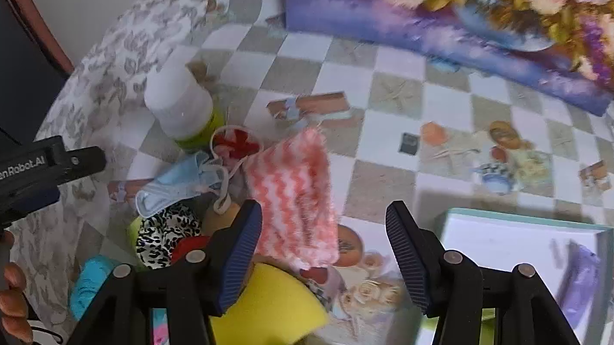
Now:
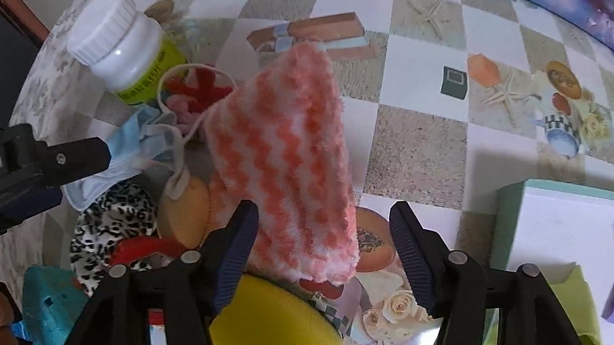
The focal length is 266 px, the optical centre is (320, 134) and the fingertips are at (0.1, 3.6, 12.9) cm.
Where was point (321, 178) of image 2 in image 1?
[316, 202]
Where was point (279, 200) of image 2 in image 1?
[290, 215]
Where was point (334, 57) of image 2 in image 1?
[327, 126]
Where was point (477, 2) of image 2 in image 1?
[438, 78]
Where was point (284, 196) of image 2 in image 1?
[294, 213]
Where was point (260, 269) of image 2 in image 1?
[275, 260]
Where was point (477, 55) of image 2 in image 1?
[429, 123]
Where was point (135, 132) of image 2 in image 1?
[194, 168]
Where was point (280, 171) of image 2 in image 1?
[292, 198]
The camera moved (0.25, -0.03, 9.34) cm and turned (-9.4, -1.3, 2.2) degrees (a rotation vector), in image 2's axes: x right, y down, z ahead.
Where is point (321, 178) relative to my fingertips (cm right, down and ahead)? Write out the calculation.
Match in image 1: (316, 202)
Lens distortion: small
Corrected for the turn = (316, 202) rotated by (9.4, 1.3, -2.2) degrees = (324, 157)
Parallax in y = 157 − 178 = -21 px
Pixels from centre = 157 − 134 = 23 px
Depth = (focal length × move down − pixels from centre × move ahead) ÷ parallax = (266 × (-0.03) − 23 × 9.34) ÷ (-21) = (-7.98 − 214.82) ÷ (-21) = -222.8 ÷ (-21) = 10.6 cm
Right of the camera = (x − centre x) × depth ÷ focal length = (321 − 320) × 10.6 ÷ 266 = 0.0 cm
Down from the camera = (y − centre y) × depth ÷ focal length = (178 − 134) × 10.6 ÷ 266 = 1.8 cm
Offset = (right, down, depth) − fingertips = (0.0, 1.8, 10.6) − (0.1, 3.6, 12.9) = (-0.1, -1.8, -2.3) cm
Would the fingertips close on that exact spot? no
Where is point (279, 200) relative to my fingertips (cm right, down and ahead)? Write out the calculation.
Match in image 1: (290, 215)
Lens distortion: small
Corrected for the turn = (290, 215) rotated by (9.4, 1.3, -2.2) degrees = (299, 170)
Parallax in y = 170 − 200 = -30 px
Pixels from centre = 170 − 134 = 36 px
Depth = (focal length × move down − pixels from centre × move ahead) ÷ parallax = (266 × (-0.03) − 36 × 9.34) ÷ (-30) = (-7.98 − 336.24) ÷ (-30) = -344.22 ÷ (-30) = 11.5 cm
Right of the camera = (x − centre x) × depth ÷ focal length = (279 − 320) × 11.5 ÷ 266 = -1.8 cm
Down from the camera = (y − centre y) × depth ÷ focal length = (200 − 134) × 11.5 ÷ 266 = 2.9 cm
Offset = (right, down, depth) − fingertips = (-1.8, 2.9, 11.5) − (0.1, 3.6, 12.9) = (-1.9, -0.7, -1.4) cm
Would the fingertips close on that exact spot? maybe
